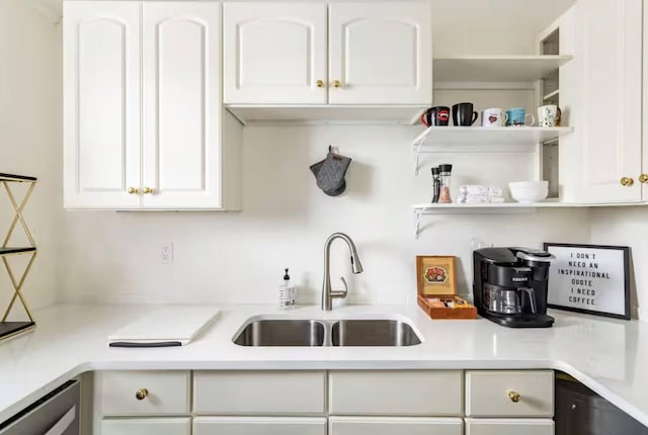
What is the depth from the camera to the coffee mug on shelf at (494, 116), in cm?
162.5
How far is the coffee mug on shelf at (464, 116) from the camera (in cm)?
162.2
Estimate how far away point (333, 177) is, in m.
1.824
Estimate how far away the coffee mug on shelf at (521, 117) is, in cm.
163.5
